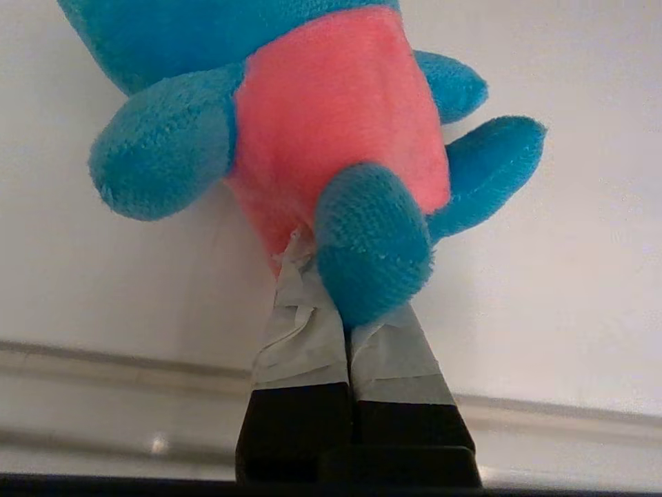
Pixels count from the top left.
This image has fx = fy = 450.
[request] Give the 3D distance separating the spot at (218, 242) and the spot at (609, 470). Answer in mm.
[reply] 193
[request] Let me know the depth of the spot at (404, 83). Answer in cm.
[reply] 13.6
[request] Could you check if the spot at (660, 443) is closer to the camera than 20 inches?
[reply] Yes.
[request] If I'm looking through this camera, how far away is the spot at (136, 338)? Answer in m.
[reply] 0.171
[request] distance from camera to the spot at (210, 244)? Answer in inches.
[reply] 7.5
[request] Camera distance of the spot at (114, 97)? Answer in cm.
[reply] 20.1
